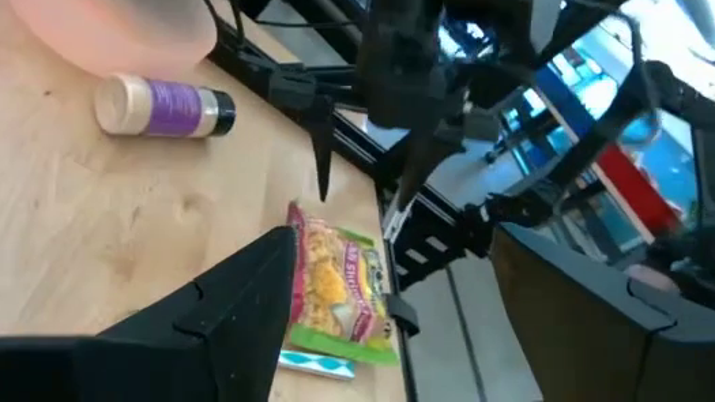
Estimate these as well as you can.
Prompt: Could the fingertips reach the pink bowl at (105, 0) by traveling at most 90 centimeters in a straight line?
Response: Yes.

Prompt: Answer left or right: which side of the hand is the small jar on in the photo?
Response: Left.

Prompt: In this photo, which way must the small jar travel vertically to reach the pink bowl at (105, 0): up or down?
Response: Up.

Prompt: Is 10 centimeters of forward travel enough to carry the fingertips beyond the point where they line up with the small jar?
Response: No.

